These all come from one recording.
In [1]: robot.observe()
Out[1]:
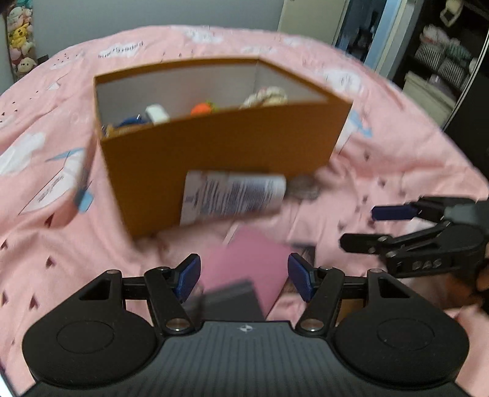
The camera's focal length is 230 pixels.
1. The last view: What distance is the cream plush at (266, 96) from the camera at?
About 31.0 cm from the camera.
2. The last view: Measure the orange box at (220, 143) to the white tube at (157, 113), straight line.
I'd say 14.6 cm.
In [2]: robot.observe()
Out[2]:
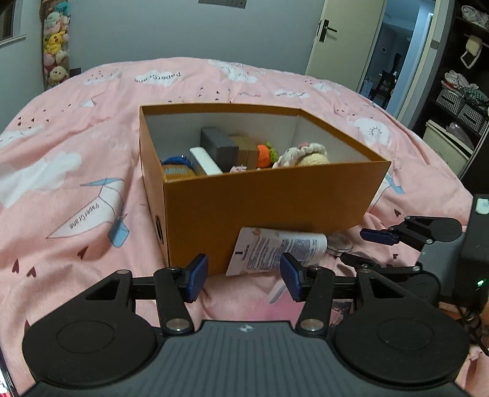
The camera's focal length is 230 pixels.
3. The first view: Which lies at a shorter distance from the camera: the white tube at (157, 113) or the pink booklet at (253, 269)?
The pink booklet.
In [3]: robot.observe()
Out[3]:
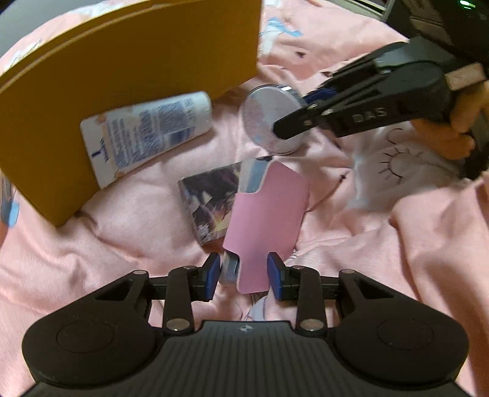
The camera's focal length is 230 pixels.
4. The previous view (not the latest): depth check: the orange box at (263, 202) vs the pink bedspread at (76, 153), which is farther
The pink bedspread is deeper.
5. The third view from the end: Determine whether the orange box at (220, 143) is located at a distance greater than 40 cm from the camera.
Nope.
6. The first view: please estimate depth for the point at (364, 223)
26.2 cm from the camera.
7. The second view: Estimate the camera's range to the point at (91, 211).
Approximately 22.1 cm.
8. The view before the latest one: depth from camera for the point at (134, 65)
69.7 cm.
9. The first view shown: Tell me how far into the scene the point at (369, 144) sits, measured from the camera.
Its depth is about 34.7 cm.
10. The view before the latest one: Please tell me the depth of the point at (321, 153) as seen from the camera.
Roughly 33.7 cm.
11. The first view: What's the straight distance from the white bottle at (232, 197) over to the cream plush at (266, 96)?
roughly 17.7 cm
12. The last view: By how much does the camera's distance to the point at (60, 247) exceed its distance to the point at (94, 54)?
Just about 3.3 cm.
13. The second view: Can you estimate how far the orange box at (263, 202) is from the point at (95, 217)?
That's roughly 18.8 cm.
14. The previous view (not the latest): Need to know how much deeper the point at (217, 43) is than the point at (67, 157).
Around 146.6 cm deeper.
